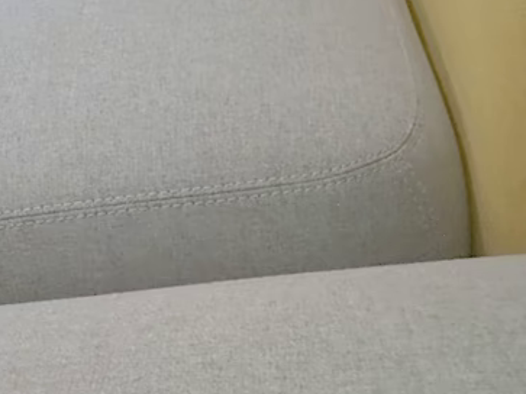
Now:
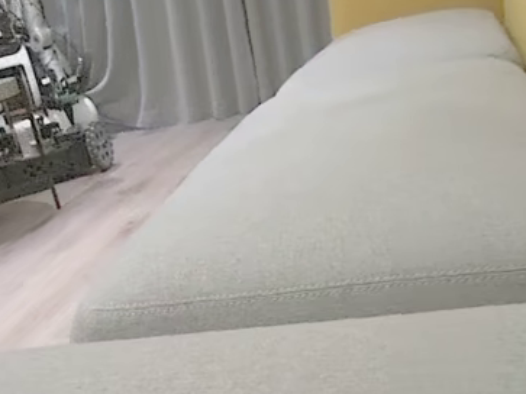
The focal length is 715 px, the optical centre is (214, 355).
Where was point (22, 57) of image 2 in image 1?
out of view
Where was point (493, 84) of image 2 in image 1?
out of view
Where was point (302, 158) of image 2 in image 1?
out of view
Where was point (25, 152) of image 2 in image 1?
out of view
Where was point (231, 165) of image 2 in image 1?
out of view
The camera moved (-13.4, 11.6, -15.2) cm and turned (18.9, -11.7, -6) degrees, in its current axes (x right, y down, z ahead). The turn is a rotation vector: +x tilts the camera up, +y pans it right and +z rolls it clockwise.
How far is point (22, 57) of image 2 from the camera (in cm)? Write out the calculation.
Same point in image 1: out of view, so can't triangulate
Depth by eye ≈ 272.8 cm
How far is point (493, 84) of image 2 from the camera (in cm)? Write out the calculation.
Same point in image 1: out of view, so can't triangulate
Depth by eye ≈ 105.1 cm
